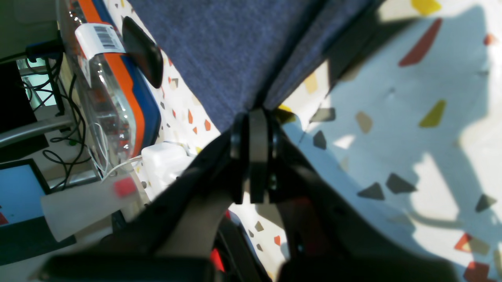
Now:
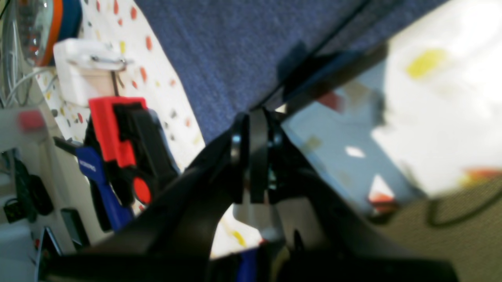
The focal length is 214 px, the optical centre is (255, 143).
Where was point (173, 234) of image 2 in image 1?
on the gripper
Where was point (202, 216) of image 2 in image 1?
on the gripper
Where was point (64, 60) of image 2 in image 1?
[144, 164]
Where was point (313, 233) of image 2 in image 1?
on the gripper
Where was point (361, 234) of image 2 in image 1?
on the gripper
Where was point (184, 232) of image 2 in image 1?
on the gripper
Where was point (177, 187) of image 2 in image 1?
on the gripper
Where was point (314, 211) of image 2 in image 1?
on the gripper
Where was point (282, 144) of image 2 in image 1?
on the gripper
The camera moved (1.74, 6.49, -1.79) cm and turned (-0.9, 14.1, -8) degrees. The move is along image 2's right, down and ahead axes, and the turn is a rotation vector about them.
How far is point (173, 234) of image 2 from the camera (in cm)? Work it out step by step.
In image 1: it moves with the camera, so can't triangulate
Depth ≈ 5.6 cm
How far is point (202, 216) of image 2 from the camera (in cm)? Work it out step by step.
In image 1: it moves with the camera, so can't triangulate
Depth ≈ 7.3 cm
